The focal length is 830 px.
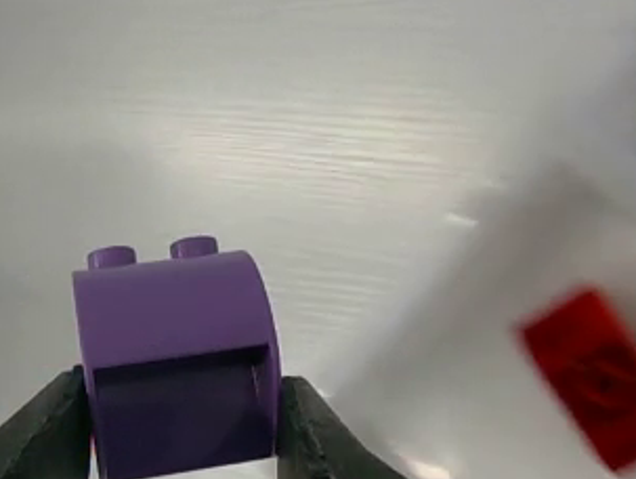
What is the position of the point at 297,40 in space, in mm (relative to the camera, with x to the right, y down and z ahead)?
(-10, -87, 369)

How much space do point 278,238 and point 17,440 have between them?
272 mm

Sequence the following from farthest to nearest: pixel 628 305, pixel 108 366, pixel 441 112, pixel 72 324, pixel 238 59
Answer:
pixel 72 324
pixel 238 59
pixel 441 112
pixel 628 305
pixel 108 366

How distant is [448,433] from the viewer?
34.2 centimetres

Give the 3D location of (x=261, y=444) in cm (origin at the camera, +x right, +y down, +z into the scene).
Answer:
(-1.0, 3.6, 14.4)

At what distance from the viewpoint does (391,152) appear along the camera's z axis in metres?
0.353

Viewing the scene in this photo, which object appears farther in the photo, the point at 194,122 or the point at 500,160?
the point at 194,122

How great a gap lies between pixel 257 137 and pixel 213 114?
26 mm

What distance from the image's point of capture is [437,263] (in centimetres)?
34.6

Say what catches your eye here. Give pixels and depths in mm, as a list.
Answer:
- purple brick (177, 362): 135 mm

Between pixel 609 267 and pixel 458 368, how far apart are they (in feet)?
0.226

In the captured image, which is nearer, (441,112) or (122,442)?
(122,442)

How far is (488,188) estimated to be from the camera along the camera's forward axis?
339 millimetres

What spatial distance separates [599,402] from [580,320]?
2.8cm

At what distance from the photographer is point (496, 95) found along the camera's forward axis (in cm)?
33.9

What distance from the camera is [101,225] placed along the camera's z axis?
0.408 m

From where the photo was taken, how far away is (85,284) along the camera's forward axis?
13.9cm

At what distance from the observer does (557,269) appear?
329 millimetres
